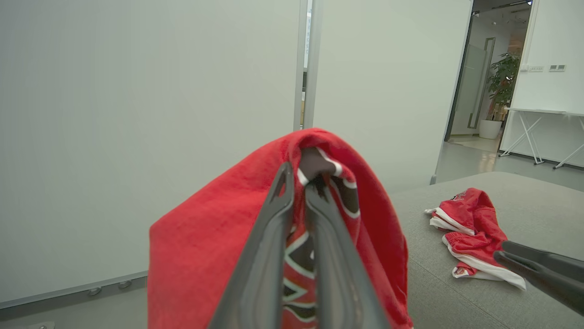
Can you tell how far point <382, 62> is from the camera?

I'd say 97 centimeters.

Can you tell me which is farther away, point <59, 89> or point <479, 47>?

Point <479, 47> sits farther back.

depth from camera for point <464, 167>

It's roughly 269 centimeters from the lens.

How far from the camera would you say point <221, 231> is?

I'd estimate 10 centimeters.

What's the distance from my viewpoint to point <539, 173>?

About 253 centimeters.

